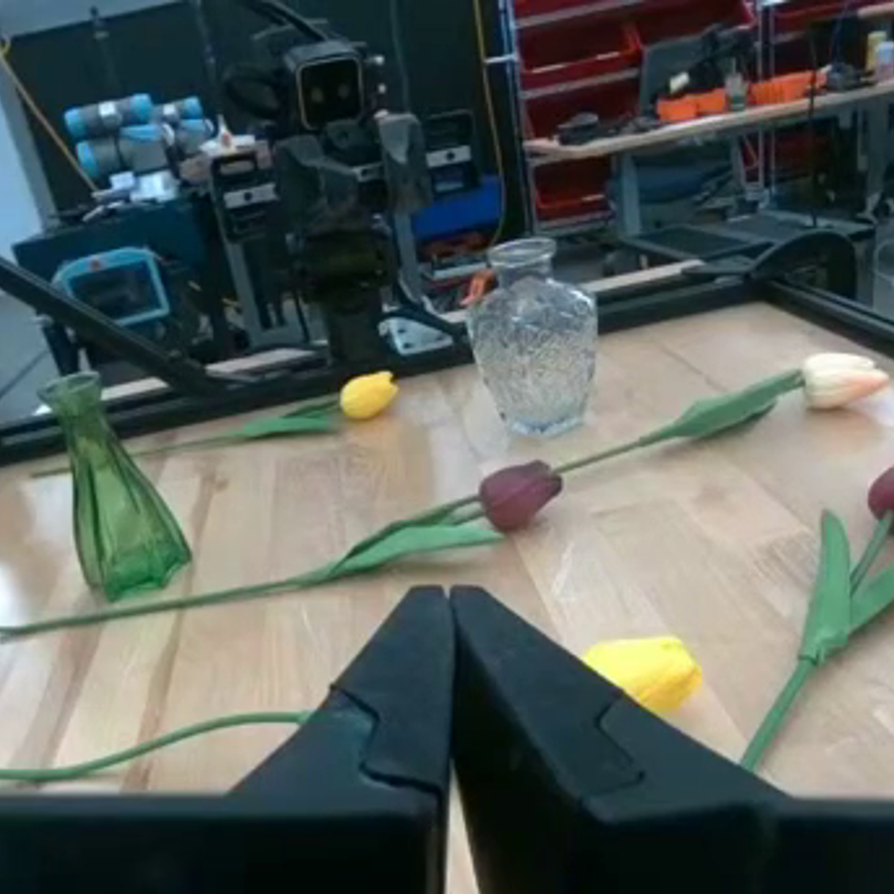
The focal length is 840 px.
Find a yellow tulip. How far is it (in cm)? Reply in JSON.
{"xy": [648, 664], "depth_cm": 30.7}
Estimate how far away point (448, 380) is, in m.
0.734
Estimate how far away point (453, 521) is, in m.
0.501
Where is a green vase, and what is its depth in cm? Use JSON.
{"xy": [128, 541], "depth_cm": 49.8}
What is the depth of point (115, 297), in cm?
268.6
